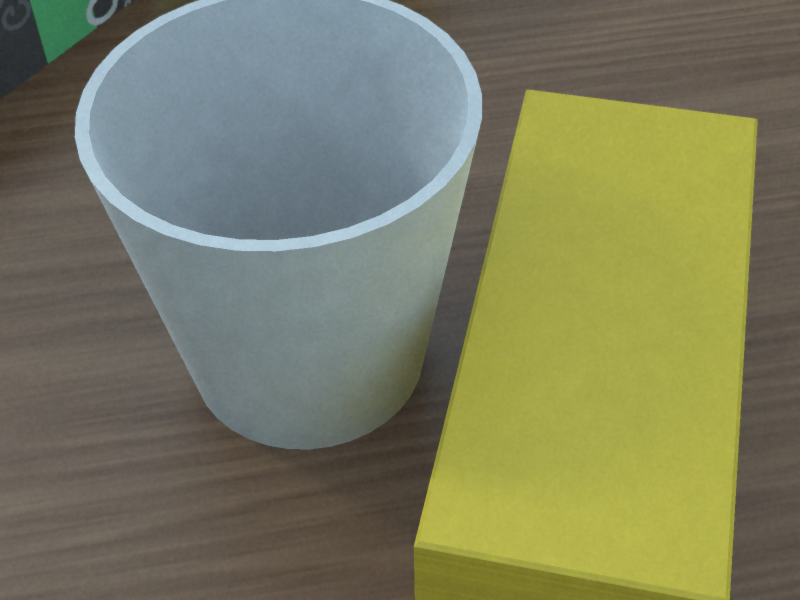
Prompt: Depth reading at the cup at (x=288, y=165)? Report lengths in cm.
Response: 32.8cm, roughly.

Prompt: Depth reading at the spot at (x=593, y=586)? Report lengths in cm.
Response: 24.2cm, roughly.

Prompt: Depth reading at the spot at (x=145, y=276)? Report lengths in cm.
Response: 27.3cm, roughly.

